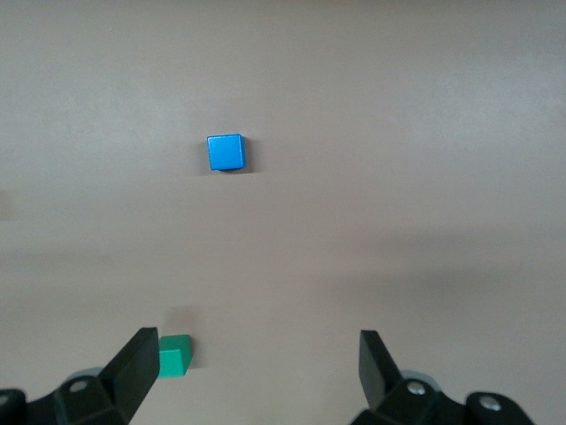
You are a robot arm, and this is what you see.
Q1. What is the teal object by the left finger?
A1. It is a small teal block.

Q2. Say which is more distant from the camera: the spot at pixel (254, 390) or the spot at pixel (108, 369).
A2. the spot at pixel (254, 390)

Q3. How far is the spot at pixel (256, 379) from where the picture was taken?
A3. 24.2 inches

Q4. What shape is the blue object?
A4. A cube

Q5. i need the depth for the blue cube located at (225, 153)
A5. 20.0 inches

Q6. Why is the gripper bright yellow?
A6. The gripper isn't yellow; it is black.

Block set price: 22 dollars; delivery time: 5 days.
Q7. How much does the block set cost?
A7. The block set costs 22 dollars.

